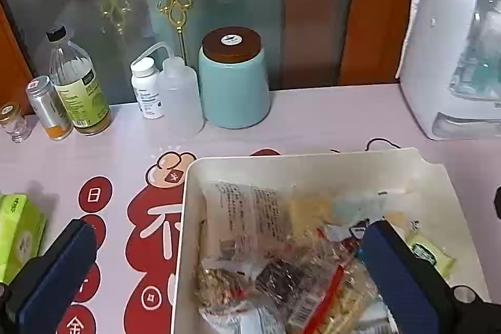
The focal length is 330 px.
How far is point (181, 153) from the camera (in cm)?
50.1
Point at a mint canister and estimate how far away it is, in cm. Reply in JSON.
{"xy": [232, 60], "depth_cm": 44.7}
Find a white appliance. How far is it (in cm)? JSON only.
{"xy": [486, 25], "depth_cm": 34.1}
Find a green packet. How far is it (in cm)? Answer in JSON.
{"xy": [14, 233], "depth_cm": 33.7}
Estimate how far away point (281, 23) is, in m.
0.553
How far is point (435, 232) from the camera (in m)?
0.329
